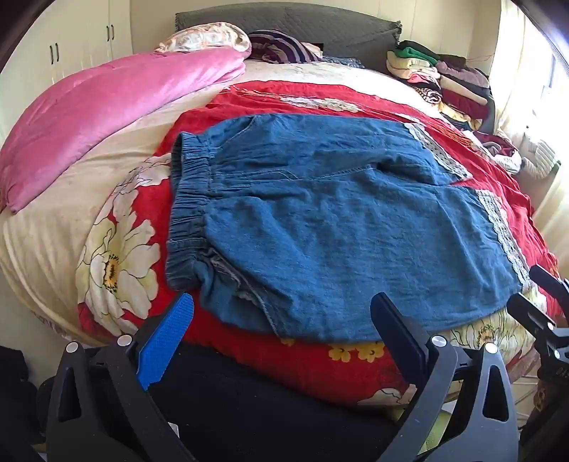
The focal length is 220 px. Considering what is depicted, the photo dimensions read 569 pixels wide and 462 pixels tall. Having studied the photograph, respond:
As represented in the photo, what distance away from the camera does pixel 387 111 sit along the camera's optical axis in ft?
1.700

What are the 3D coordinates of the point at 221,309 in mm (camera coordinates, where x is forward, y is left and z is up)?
(157, 47, -57)

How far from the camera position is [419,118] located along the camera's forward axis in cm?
51.6

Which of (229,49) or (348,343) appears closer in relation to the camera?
(348,343)

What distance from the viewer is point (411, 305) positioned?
0.546 ft

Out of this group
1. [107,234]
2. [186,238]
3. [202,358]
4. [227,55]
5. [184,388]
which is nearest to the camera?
[184,388]

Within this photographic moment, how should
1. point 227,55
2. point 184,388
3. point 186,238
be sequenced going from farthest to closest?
point 227,55 → point 186,238 → point 184,388

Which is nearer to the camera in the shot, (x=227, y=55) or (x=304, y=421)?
(x=304, y=421)

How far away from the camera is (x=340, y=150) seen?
278 mm

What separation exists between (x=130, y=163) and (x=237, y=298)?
0.324 metres

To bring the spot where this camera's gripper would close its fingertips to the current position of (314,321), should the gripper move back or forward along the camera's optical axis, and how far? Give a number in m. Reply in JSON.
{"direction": "forward", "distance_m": 0.023}

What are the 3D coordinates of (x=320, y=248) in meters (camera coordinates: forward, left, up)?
(0.192, -0.033, -0.012)

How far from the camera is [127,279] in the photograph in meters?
0.173

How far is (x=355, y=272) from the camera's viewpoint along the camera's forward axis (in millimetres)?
182

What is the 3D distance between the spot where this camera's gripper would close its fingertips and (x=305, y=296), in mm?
37

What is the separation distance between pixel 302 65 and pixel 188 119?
120.6cm

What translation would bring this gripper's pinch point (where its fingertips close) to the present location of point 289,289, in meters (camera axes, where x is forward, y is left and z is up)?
(0.027, -0.006, -0.005)

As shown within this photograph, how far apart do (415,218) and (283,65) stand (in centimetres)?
134.5

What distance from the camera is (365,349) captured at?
16.0cm

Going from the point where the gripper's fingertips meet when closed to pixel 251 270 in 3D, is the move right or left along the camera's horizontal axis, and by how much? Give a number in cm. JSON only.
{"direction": "left", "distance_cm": 2.2}

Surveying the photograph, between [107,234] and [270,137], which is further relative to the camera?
[270,137]

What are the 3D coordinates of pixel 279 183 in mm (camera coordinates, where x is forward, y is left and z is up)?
(231, 3, 55)

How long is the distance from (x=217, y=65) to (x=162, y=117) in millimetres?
381

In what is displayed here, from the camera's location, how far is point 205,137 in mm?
261

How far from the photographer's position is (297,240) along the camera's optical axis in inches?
7.58

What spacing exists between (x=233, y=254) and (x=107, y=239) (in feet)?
0.590

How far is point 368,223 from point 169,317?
0.636 feet
